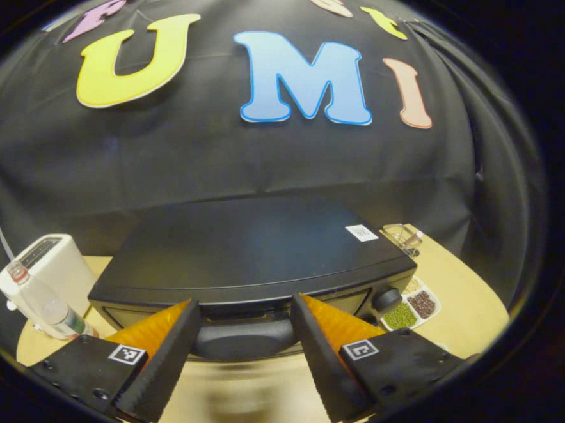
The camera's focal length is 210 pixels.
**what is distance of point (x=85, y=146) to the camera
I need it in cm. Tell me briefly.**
It's roughly 29.4 cm from the lens.

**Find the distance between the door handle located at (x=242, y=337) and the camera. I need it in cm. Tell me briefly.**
Looks like 11.7 cm.

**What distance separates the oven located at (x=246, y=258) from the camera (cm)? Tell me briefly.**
Approximately 20.0 cm.

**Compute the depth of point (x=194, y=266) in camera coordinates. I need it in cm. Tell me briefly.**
Approximately 18.1 cm.

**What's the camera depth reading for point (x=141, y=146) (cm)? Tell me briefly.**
It's 35.3 cm away.

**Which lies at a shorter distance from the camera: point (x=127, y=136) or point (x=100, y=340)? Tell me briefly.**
point (x=100, y=340)

